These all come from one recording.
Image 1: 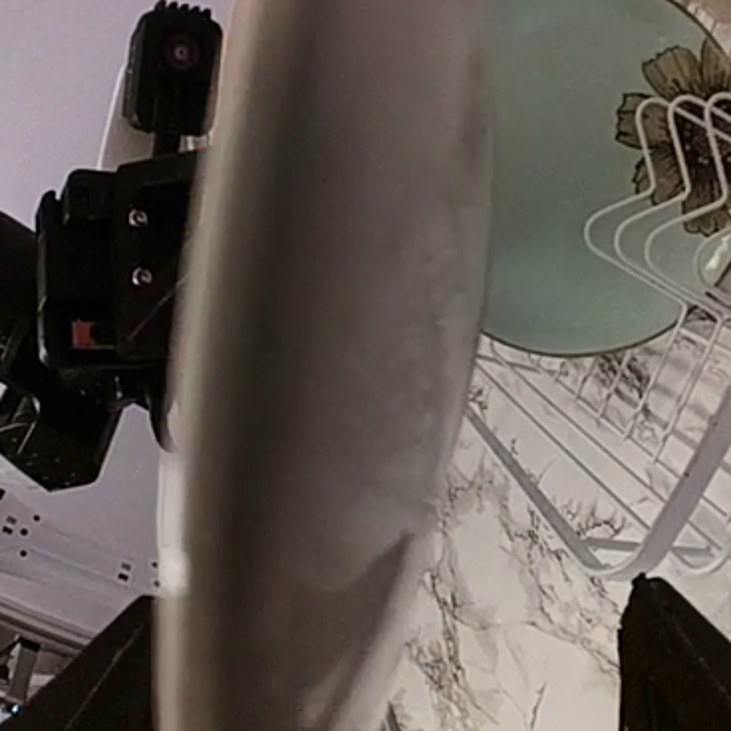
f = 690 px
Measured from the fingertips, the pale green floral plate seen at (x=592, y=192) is 284 mm away.
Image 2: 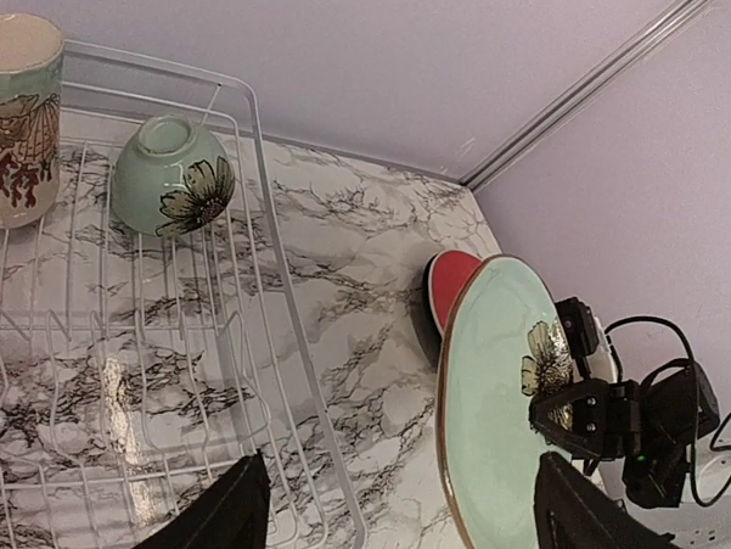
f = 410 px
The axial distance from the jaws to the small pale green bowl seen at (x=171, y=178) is 225 mm.
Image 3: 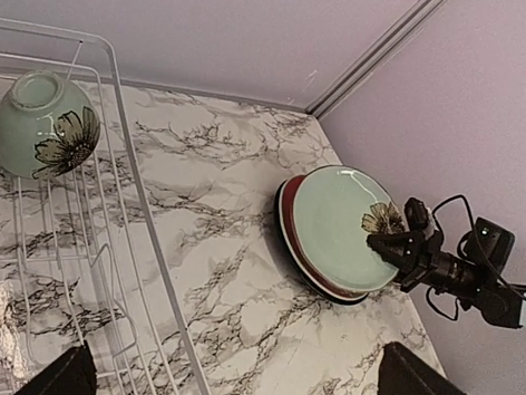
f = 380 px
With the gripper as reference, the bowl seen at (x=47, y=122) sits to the left.
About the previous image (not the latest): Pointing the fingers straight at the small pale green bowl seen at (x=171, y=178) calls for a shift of 179 mm to the left and 30 mm up.
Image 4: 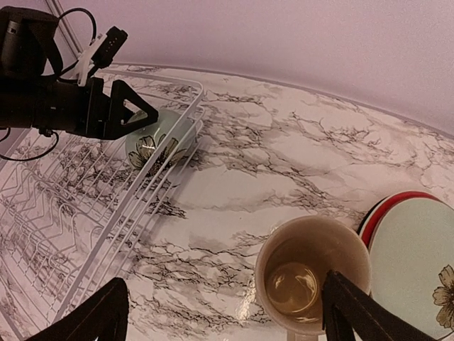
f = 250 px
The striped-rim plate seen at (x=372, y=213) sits 262 mm from the gripper's fingertips.
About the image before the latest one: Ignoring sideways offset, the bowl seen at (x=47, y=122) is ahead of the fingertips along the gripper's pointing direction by 238 mm.
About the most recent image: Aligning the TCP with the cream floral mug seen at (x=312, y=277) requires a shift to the right.
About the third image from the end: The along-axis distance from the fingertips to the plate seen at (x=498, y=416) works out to 117 mm.
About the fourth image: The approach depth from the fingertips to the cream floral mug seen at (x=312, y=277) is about 116 mm.
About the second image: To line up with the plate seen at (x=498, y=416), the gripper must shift right.
